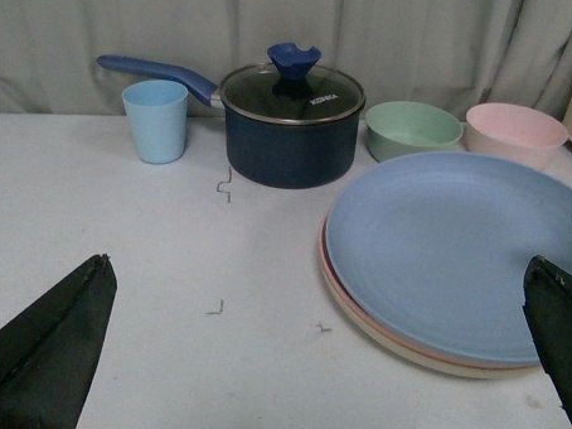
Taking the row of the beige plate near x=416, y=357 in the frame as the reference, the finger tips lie above it.
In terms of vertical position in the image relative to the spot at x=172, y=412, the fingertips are further up.
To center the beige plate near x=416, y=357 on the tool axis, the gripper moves 10.2 cm right and 23.8 cm down.
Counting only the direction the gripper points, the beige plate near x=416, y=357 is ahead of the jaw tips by 16.1 cm.
